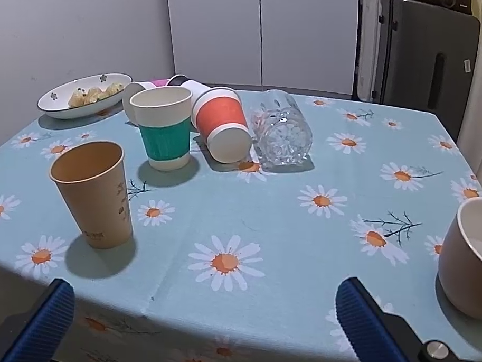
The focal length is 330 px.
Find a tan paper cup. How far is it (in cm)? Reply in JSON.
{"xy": [96, 200], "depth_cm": 26.7}
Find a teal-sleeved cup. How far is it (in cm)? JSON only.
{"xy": [162, 131], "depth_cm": 37.4}
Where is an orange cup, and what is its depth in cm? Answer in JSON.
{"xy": [221, 128], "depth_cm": 38.3}
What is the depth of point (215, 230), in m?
0.321
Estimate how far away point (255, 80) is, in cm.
170.9
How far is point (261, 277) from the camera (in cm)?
26.9
